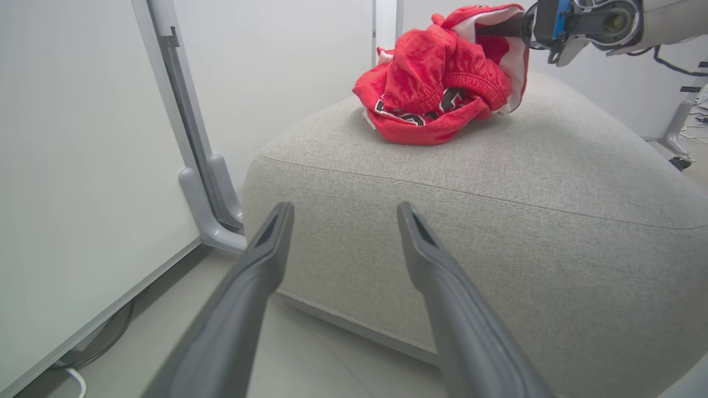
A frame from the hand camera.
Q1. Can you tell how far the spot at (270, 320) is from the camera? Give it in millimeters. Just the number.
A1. 522

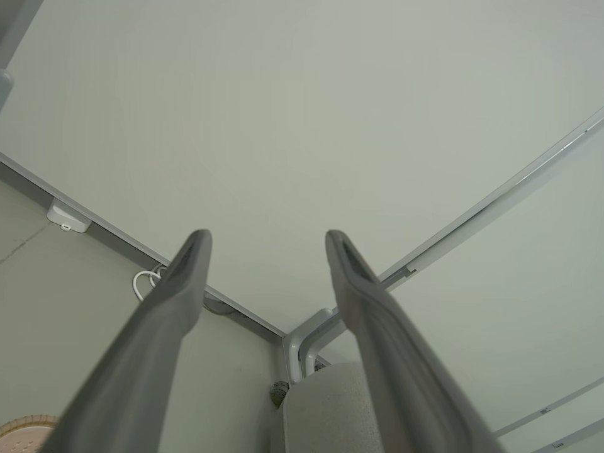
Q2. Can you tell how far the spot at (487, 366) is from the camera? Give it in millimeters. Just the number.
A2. 1178

